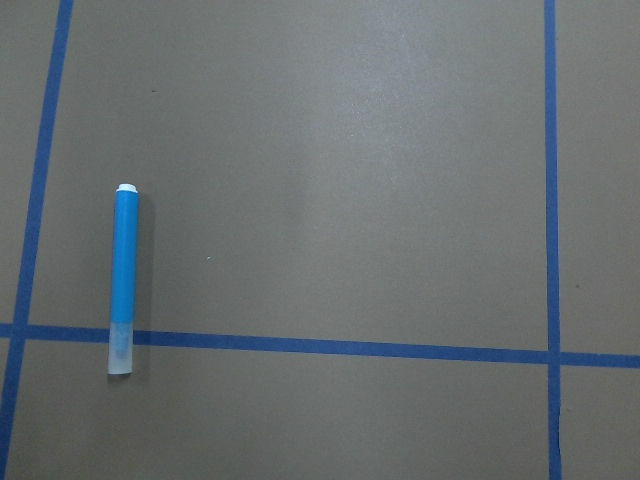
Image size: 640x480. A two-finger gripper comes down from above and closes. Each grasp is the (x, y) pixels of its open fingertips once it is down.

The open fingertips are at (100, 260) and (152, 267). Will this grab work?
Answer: Yes

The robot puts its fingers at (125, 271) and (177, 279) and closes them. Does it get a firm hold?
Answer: No

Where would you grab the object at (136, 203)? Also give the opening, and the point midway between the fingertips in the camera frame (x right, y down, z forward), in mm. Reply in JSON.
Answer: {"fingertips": [[100, 277], [152, 276]], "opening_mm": 35, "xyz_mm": [-138, 28, 329]}

